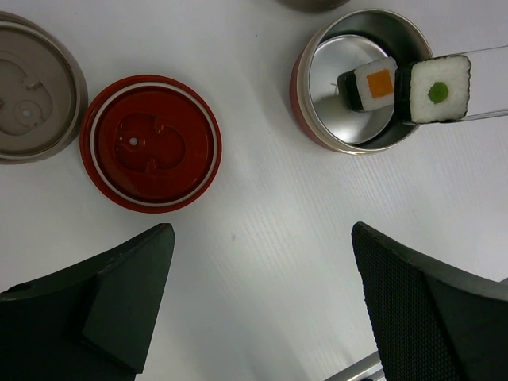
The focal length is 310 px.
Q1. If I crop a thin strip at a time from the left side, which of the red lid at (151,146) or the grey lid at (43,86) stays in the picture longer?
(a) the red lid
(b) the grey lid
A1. (a)

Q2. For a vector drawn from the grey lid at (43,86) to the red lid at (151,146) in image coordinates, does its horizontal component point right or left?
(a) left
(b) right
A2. (b)

